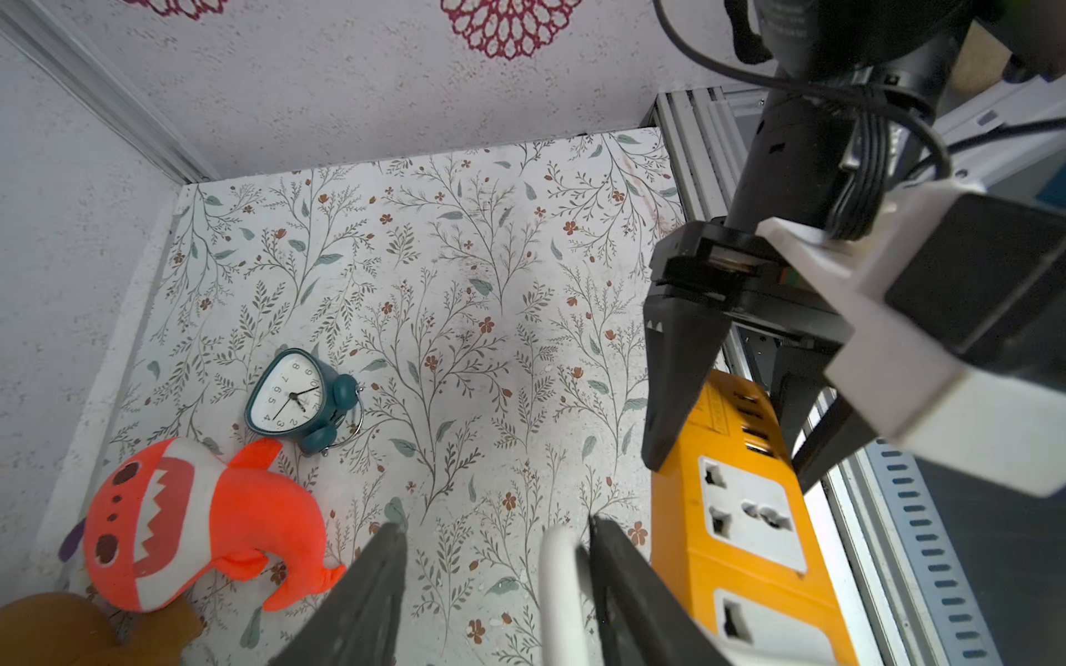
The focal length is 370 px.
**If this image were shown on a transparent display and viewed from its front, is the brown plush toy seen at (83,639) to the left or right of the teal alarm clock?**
Left.

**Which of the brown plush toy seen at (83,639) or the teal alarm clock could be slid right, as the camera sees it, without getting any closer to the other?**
The teal alarm clock.

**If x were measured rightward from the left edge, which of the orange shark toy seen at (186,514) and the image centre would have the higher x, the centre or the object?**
The centre.

